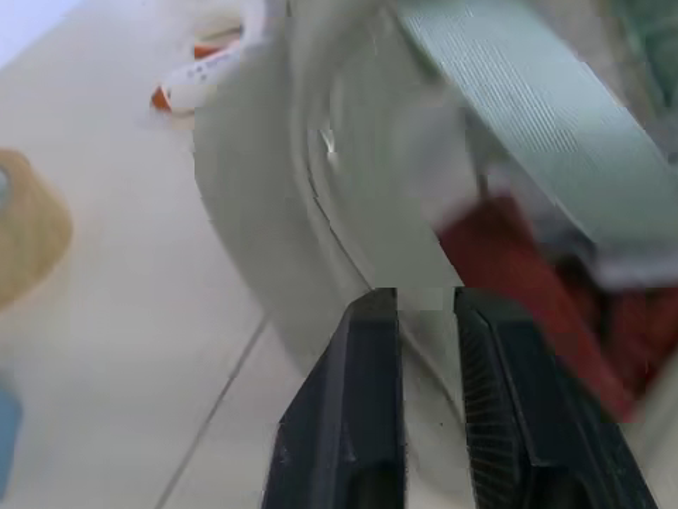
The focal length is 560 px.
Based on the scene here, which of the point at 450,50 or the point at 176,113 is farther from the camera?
the point at 176,113

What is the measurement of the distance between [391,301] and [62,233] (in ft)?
1.091

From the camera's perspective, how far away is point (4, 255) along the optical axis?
1.091 ft

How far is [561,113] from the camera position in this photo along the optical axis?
10.9 cm

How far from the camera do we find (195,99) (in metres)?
0.421

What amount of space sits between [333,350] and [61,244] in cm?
33.4

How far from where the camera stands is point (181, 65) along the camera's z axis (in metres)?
0.485

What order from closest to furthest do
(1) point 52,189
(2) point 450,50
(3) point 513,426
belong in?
(3) point 513,426 → (2) point 450,50 → (1) point 52,189

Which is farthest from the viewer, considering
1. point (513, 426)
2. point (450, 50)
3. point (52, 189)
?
point (52, 189)

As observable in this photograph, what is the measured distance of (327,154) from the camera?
0.111 meters

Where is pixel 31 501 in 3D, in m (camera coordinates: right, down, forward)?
(-0.138, 0.111, 0.256)

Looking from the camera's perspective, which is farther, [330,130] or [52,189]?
[52,189]

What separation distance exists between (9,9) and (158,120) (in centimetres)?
53.3

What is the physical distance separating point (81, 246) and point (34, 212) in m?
0.033

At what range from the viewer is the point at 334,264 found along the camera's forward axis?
11.6 cm

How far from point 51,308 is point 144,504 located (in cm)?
14.5

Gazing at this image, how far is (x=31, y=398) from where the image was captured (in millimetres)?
294

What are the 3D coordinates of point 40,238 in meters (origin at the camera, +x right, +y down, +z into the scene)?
(-0.180, -0.009, 0.348)

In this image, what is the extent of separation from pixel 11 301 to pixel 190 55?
10.18 inches

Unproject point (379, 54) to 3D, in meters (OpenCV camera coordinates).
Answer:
(0.008, -0.039, 0.108)

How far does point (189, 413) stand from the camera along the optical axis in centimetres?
26.8

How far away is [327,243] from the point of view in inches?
4.52
